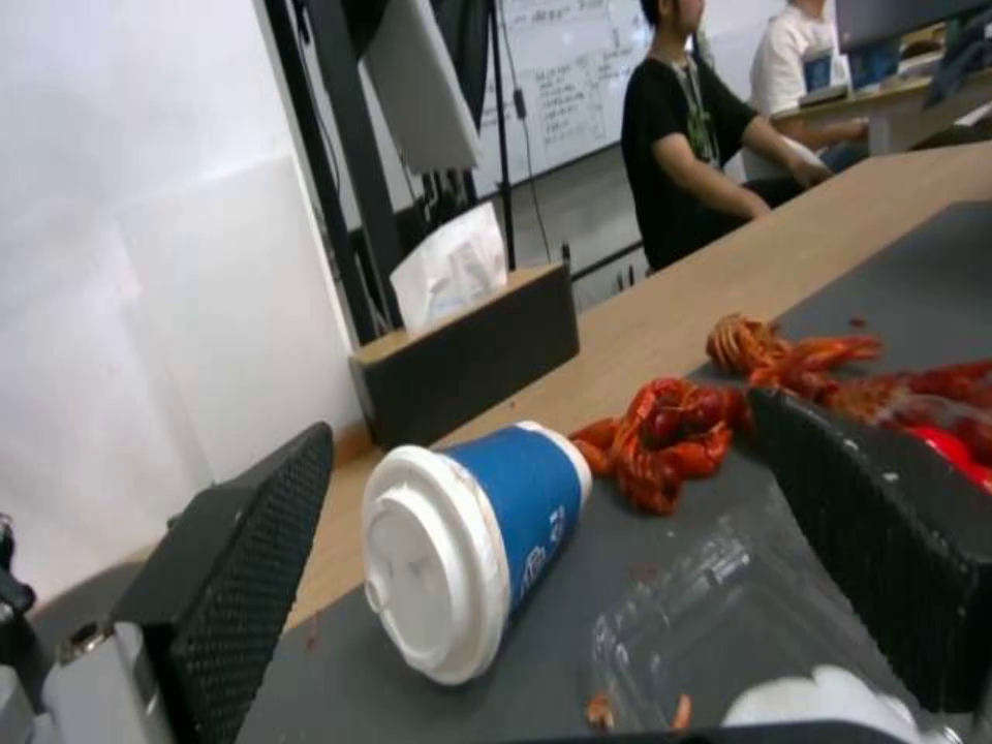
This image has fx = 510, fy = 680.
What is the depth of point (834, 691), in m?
0.182
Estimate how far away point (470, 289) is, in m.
0.540
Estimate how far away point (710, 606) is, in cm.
22.8
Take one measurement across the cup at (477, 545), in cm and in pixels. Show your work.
Physical size ≈ 9.2 cm
Edge pixels: (369, 480), (537, 582)
Size in pixels = √((537 - 369)² + (582 - 480)²) = 197 px
